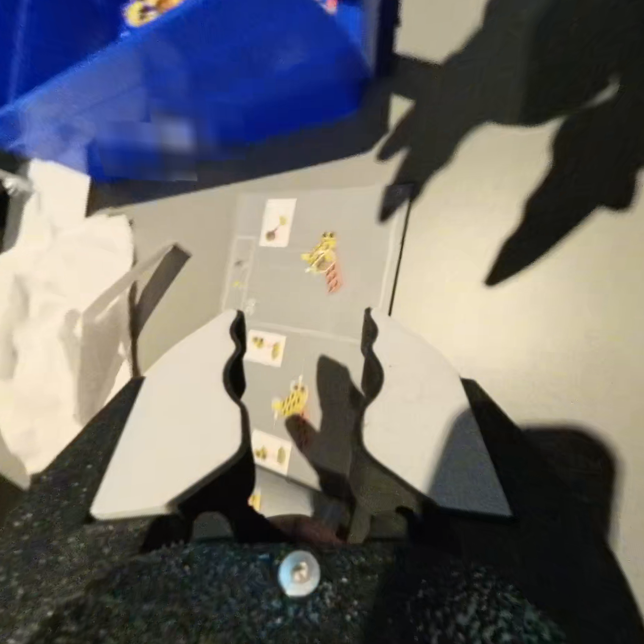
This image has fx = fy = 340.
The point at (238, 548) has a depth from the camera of 5.0 cm.
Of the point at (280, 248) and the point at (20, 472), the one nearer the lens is the point at (280, 248).
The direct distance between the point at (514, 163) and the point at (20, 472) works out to 51.6 cm.
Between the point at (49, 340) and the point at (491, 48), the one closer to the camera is the point at (491, 48).
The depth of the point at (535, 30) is 18.9 cm.
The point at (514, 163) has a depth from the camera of 18.4 cm.
